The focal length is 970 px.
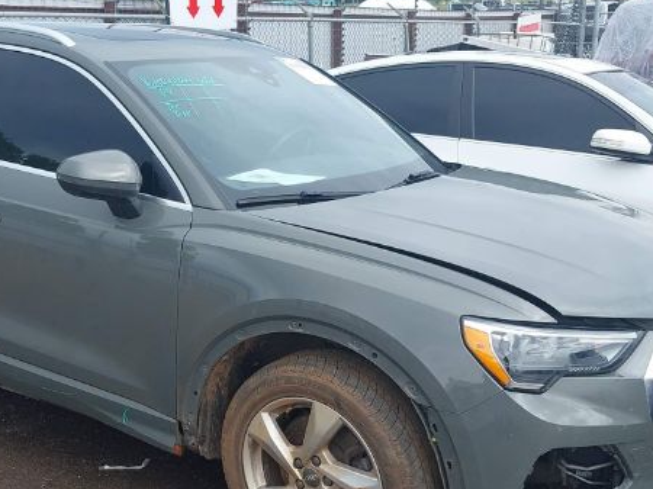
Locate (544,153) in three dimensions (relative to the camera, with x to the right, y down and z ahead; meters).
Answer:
(1.30, -0.54, 5.99)

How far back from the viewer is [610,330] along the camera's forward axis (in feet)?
9.69

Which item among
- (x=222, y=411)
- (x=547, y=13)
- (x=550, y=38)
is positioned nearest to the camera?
(x=222, y=411)

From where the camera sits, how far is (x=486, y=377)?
2808mm

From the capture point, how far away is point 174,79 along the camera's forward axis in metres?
3.81

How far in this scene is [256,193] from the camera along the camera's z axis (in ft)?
11.3

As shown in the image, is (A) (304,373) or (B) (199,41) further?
(B) (199,41)

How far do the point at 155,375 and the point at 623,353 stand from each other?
61.6 inches

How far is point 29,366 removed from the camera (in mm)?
3718

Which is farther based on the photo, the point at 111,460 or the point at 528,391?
the point at 111,460

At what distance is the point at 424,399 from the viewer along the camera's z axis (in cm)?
288

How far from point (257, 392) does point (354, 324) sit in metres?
0.47

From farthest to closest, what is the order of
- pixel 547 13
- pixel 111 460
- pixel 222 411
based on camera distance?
1. pixel 547 13
2. pixel 111 460
3. pixel 222 411

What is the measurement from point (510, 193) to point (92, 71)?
5.58 ft

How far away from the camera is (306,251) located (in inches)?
123

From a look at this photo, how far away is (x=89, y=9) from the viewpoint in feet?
64.1

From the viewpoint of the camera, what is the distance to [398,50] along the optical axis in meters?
18.0

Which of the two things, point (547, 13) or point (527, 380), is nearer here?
point (527, 380)

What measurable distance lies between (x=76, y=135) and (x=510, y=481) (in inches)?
80.0

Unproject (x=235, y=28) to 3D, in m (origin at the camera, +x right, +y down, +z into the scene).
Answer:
(-0.98, -2.30, 10.45)

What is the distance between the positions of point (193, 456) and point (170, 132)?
4.86 feet

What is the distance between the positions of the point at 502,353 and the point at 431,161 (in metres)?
1.69

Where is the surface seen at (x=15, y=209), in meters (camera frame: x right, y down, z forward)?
(-1.20, -0.14, 3.68)
